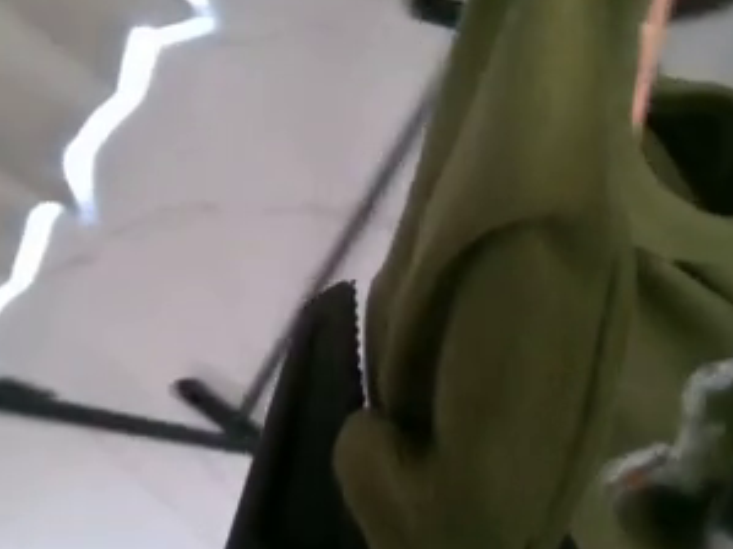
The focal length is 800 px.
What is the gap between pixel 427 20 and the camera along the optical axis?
4.201 feet

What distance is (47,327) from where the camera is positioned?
55.47 inches

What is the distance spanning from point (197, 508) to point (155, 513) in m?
0.079

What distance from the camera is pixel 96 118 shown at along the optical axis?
1481 mm

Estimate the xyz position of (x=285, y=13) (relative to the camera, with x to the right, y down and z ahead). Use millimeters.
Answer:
(-143, -455, 1418)

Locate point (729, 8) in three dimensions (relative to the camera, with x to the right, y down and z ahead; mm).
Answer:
(477, -350, 1117)

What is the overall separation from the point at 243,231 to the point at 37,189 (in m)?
0.428

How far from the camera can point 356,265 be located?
1211 millimetres

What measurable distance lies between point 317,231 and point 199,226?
225 millimetres

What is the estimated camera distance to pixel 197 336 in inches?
50.70

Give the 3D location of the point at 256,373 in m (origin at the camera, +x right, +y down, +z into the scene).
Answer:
(-0.172, 0.155, 1.226)

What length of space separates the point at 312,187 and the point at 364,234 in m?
0.133

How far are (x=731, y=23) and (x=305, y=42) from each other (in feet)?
2.123

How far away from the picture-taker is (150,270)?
1363 millimetres

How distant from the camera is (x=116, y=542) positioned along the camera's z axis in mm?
1222

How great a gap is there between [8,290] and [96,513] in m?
0.481

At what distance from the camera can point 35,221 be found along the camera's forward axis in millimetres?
1457

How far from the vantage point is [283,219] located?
1.293 metres
